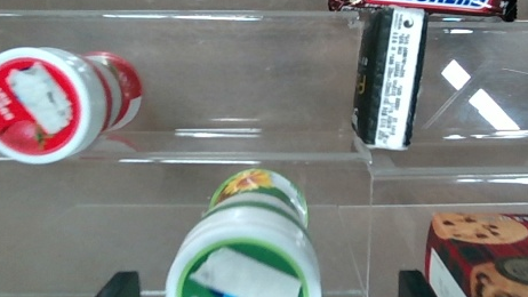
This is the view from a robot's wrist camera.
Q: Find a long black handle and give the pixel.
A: No long black handle in this image
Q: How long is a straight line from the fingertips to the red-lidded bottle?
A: 133 mm
